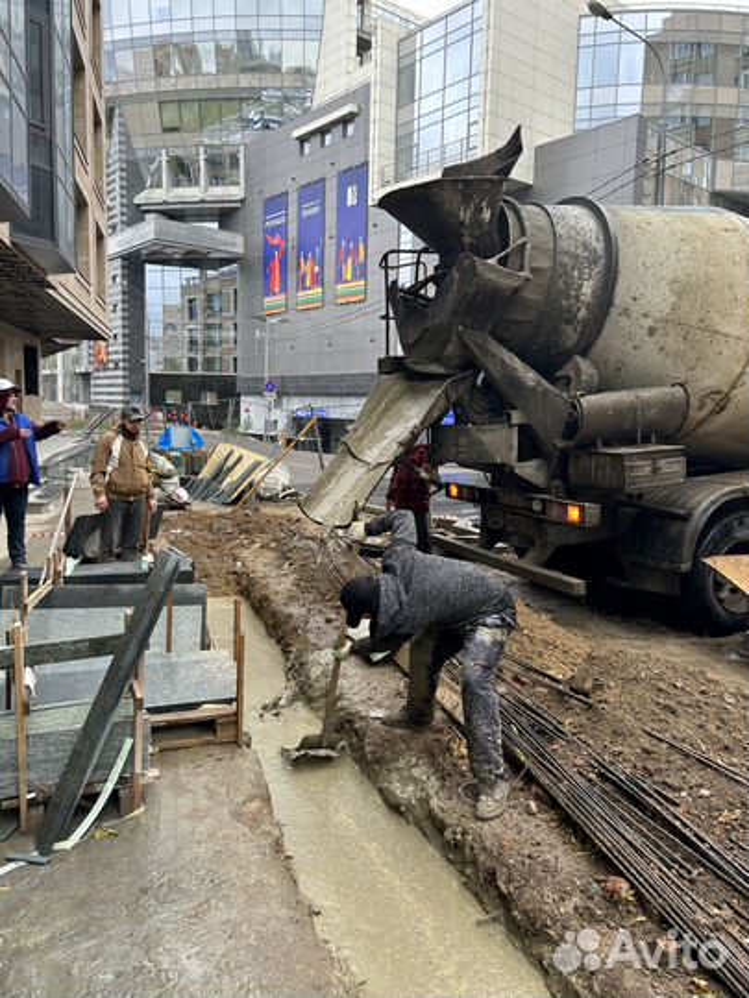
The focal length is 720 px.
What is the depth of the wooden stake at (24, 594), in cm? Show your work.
Opposite edges: (24, 569), (24, 627)
Real span ≈ 35.7 cm
Apparent span = 627 − 569 = 58 px
Distance from the camera = focal length × real span ÷ apparent span = 720 × 35.7 ÷ 58 = 443.2 cm
